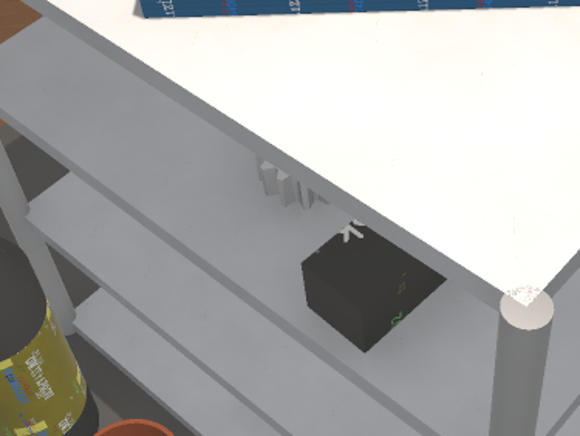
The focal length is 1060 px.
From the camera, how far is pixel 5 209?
0.755 metres

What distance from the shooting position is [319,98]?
16.96 inches

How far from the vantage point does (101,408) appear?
2.731 ft

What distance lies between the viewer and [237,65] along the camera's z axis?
44.8 centimetres

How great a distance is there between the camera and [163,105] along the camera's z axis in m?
0.630

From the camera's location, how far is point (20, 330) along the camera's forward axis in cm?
68.1

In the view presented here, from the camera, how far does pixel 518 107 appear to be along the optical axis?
0.417 metres
